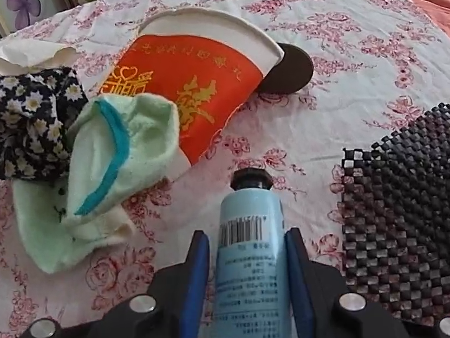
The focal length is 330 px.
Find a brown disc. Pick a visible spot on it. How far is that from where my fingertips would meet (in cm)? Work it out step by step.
Where the fingertips would meet: pixel (249, 254), depth ≈ 12.9 cm
Brown disc: pixel (290, 70), depth ≈ 17.9 cm
Forward = object depth − fingertip depth = 17.9 − 12.9 = 5.0 cm
Right of the fingertips ≈ 2.3 cm
Down from the fingertips ≈ -8.7 cm
Distance = √(forward² + right² + down²) = √(5.0² + 2.3² + (-8.7)²) = 10.3 cm
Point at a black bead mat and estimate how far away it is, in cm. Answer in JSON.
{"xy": [428, 219], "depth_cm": 12.7}
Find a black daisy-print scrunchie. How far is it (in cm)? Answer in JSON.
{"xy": [27, 122], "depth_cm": 12.4}
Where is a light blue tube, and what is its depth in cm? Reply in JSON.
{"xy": [252, 328], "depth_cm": 8.8}
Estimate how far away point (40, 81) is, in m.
0.139
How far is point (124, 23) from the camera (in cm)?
28.9
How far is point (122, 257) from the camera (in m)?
0.138
